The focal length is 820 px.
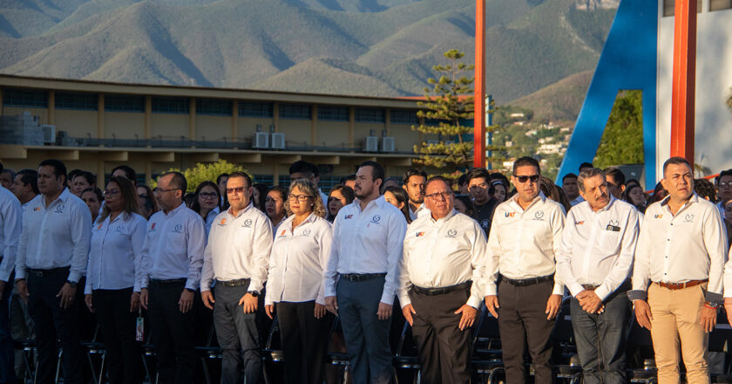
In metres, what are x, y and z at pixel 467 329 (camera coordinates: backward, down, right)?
(-6.75, 1.13, 0.84)

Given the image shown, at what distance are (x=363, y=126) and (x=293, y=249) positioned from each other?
40.4 metres

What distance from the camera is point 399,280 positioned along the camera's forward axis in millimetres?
7008

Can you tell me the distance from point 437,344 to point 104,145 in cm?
3562

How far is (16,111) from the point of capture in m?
37.8

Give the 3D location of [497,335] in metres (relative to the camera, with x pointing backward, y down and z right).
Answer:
(-7.53, 1.32, 1.21)

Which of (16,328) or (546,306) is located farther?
(16,328)

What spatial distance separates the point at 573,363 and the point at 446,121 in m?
41.3

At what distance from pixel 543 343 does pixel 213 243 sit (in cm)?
315

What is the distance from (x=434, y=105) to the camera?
4384 centimetres

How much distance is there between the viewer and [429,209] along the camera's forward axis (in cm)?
711

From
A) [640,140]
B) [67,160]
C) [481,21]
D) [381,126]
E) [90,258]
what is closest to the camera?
[90,258]

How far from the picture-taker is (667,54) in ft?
80.6

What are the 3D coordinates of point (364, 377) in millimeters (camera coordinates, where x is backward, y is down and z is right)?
(-7086, 1607, -11)

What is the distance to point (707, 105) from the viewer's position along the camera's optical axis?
86.8 ft

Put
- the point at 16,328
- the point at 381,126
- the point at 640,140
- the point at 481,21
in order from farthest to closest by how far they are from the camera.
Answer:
1. the point at 640,140
2. the point at 381,126
3. the point at 481,21
4. the point at 16,328

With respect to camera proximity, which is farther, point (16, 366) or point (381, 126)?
point (381, 126)

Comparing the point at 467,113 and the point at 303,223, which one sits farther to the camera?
the point at 467,113

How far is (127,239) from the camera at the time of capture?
799 centimetres

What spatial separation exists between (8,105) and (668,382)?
37080 millimetres

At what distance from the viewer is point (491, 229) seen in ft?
22.8

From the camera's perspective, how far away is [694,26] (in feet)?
40.8

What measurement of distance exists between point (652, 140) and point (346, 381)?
1814cm
